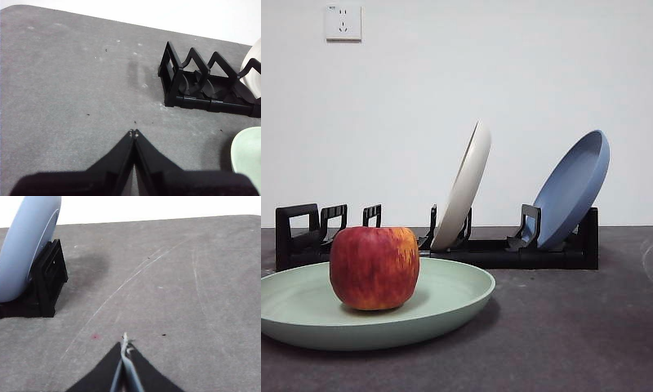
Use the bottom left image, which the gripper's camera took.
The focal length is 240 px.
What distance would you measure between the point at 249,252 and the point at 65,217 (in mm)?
521

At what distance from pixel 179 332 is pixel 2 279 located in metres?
0.226

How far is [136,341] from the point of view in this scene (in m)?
0.303

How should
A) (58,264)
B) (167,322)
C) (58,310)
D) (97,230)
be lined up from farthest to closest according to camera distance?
(97,230) > (58,264) > (58,310) > (167,322)

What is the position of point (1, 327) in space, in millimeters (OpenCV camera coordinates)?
(-182, 47, 335)

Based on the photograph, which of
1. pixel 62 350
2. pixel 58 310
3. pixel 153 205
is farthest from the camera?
pixel 153 205

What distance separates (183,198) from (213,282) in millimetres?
412

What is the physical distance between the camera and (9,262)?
0.264 m

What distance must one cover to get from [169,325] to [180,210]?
529 mm

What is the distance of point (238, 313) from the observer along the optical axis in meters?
0.343

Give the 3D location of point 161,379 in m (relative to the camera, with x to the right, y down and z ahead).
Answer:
(0.011, 0.032, 0.089)

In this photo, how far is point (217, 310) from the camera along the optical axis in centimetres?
35.1

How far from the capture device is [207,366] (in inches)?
10.45

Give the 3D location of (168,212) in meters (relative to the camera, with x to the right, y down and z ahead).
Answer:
(0.117, -0.252, 0.753)

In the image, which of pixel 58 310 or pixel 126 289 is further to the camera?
pixel 126 289

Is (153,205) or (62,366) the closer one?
(62,366)

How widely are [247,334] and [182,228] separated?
43.7cm

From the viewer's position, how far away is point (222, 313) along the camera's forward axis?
0.346 meters

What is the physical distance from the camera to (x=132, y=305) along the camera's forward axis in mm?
371

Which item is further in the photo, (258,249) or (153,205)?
(153,205)

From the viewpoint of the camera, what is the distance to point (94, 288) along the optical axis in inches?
16.47

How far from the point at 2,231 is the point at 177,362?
659 millimetres

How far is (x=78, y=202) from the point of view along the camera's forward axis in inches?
28.32
